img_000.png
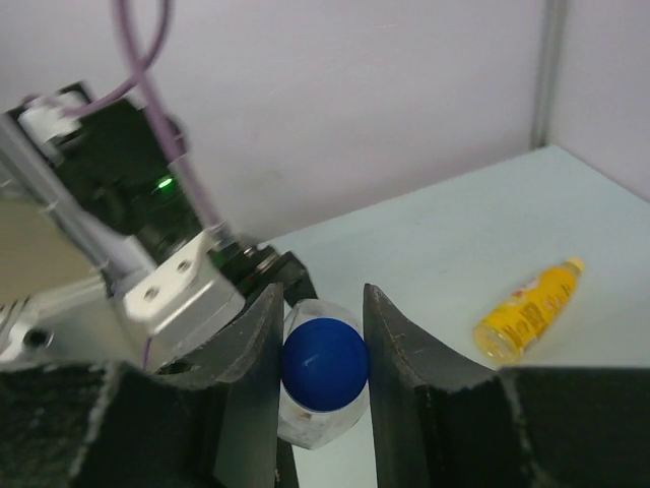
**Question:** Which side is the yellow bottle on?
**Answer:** right

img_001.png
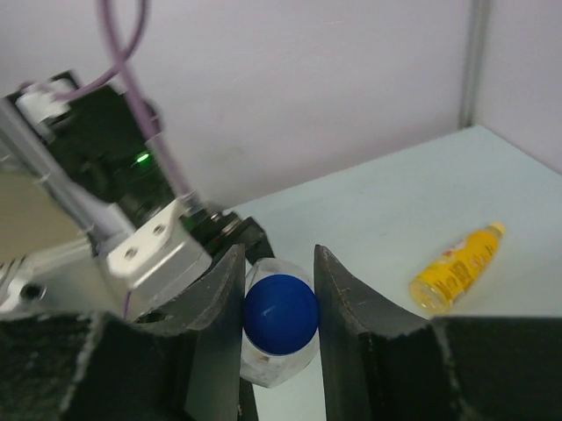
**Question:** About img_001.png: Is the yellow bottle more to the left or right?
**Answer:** right

